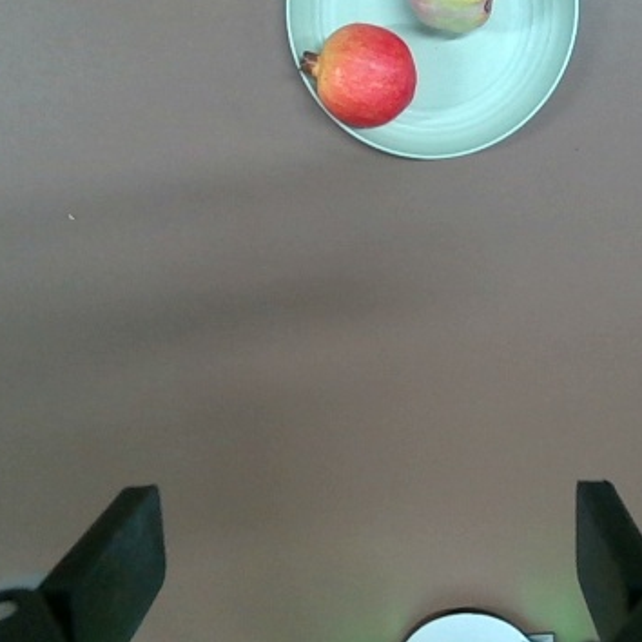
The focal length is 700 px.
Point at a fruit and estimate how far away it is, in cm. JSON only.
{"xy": [361, 71], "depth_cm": 50.3}
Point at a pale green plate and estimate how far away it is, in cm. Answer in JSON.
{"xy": [486, 80], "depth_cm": 56.9}
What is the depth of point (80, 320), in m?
0.628
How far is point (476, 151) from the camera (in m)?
0.583
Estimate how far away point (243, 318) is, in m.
0.627
